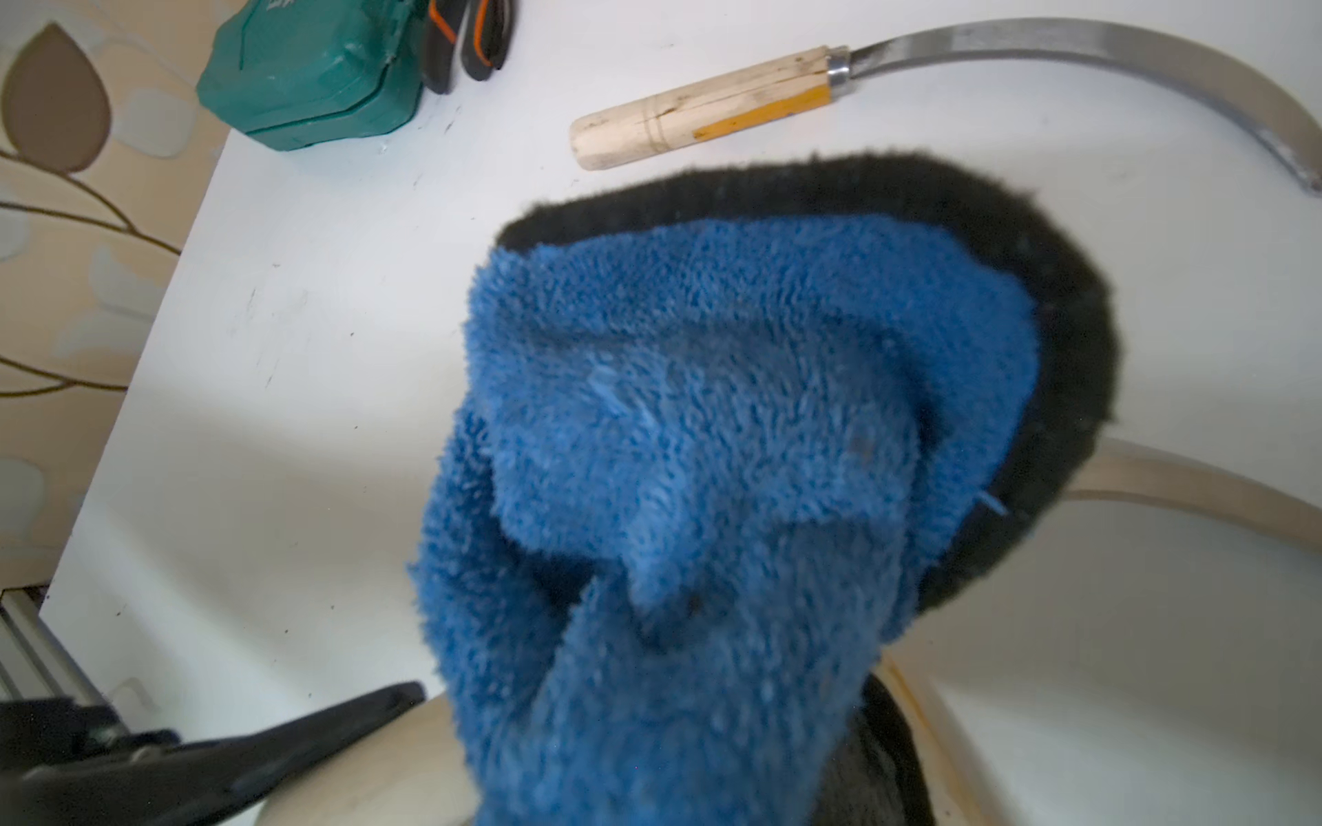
length of the handle at [773, 90] = 5.4 inches
the handle at [773, 90] distance from viewpoint = 8.2 inches
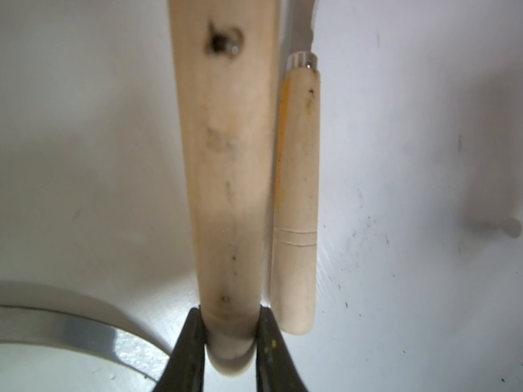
length of the pale wooden handle at [293, 267] = 5.1 inches
the pale wooden handle at [293, 267] distance from viewpoint = 4.6 inches
